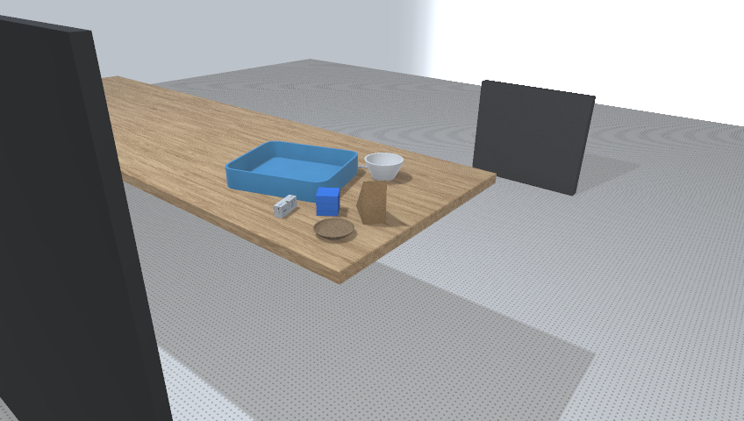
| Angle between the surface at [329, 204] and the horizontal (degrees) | 90 |
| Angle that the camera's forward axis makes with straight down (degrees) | 65 |
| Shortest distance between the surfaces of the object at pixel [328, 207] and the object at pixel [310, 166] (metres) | 0.019 |
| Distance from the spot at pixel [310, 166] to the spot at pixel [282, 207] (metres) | 0.306 |
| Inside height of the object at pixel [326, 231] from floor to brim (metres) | 0.010 |
